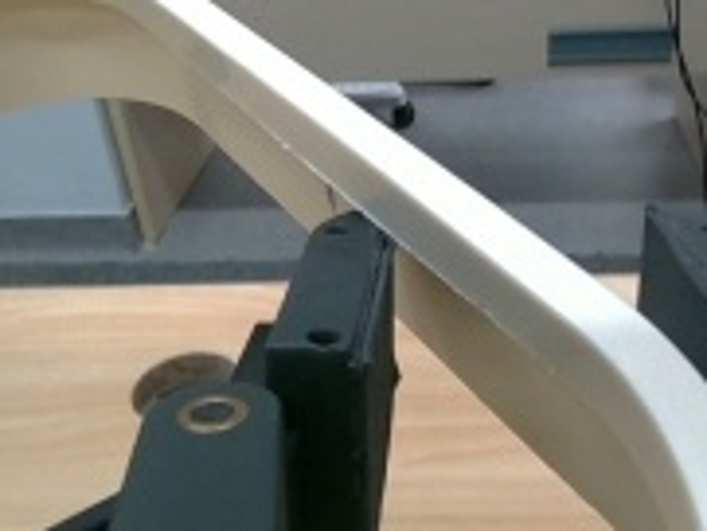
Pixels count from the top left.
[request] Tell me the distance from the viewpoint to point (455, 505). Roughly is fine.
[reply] About 1 ft
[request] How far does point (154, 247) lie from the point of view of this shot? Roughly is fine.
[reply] About 6 ft
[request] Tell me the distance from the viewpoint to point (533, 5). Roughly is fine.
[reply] About 4 ft
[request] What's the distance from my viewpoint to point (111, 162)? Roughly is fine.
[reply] About 5 ft
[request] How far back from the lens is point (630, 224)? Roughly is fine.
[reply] About 5 ft
